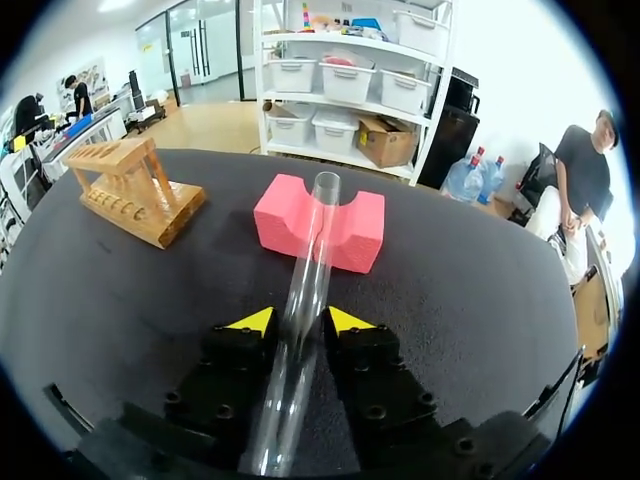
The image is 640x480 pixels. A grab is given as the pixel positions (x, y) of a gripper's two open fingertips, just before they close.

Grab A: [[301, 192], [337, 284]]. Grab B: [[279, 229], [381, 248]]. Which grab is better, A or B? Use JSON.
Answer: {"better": "A", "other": "finger_hits_object"}

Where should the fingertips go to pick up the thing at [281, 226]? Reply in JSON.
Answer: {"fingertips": [[292, 282], [318, 196]]}

